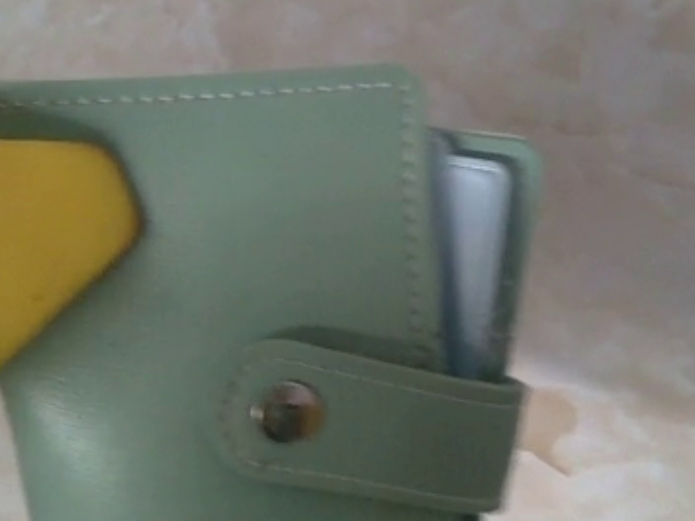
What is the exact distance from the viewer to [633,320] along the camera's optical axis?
274 millimetres

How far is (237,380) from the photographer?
11.8 cm

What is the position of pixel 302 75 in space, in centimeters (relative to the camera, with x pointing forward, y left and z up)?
(12.0, 0.7, 2.9)

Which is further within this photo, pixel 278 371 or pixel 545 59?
pixel 545 59

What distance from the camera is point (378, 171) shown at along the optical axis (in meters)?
0.120

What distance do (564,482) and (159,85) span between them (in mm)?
209

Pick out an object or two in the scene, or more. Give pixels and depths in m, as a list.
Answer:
- cover (241, 245): 0.119 m

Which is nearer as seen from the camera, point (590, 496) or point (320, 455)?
point (320, 455)

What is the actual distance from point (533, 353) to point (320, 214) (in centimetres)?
18.4

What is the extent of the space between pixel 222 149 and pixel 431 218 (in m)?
0.034

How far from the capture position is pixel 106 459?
121mm

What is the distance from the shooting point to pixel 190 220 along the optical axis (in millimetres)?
118

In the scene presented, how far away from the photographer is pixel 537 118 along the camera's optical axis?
311 mm

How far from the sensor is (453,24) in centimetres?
33.9

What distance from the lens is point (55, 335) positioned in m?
0.119

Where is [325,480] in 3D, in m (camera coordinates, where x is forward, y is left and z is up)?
(0.119, 0.003, -0.034)

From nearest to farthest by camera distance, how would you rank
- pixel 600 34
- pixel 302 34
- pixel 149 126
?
pixel 149 126
pixel 600 34
pixel 302 34

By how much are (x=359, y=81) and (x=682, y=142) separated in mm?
209
